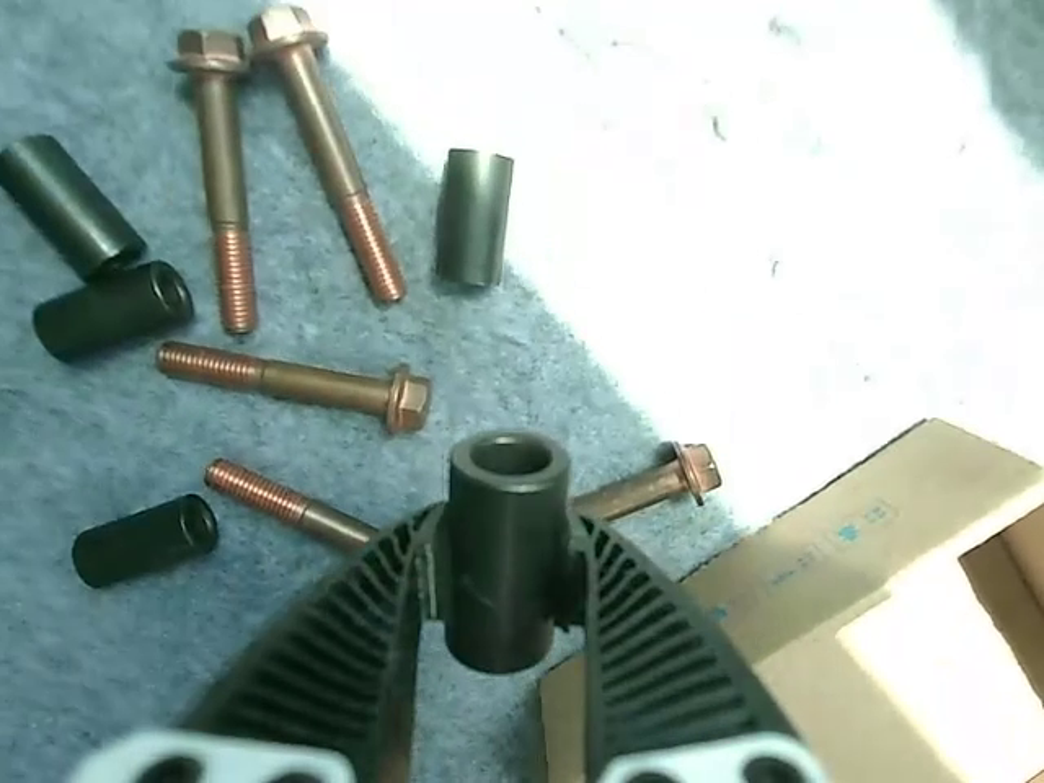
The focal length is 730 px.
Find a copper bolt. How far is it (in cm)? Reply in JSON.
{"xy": [400, 398], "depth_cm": 20.2}
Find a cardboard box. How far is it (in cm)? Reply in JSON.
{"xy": [922, 534], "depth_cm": 18.8}
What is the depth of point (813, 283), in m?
0.218
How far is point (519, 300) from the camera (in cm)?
21.2
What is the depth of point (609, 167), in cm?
20.5
